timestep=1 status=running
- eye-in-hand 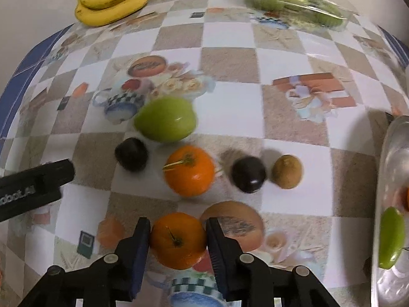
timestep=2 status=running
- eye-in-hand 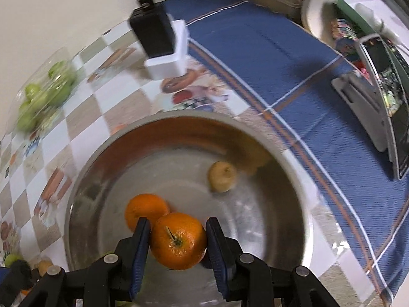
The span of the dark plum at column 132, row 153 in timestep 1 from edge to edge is twenty-six millimetres.
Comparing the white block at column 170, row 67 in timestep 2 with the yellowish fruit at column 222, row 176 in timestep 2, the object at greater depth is the white block.
